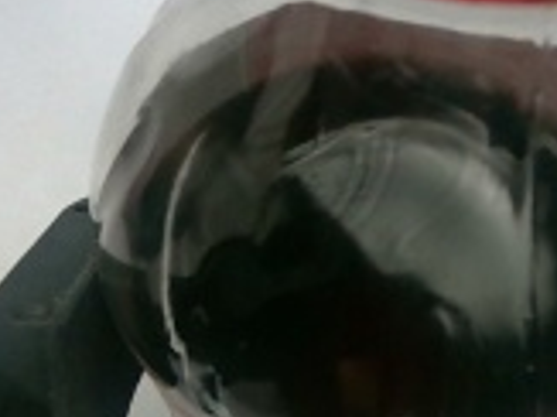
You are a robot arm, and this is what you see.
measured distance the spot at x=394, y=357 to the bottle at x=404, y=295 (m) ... 0.005
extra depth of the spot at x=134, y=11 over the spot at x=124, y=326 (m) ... 0.164
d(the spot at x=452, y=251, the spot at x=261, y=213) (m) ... 0.016
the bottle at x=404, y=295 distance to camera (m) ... 0.062
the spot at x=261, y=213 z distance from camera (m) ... 0.064
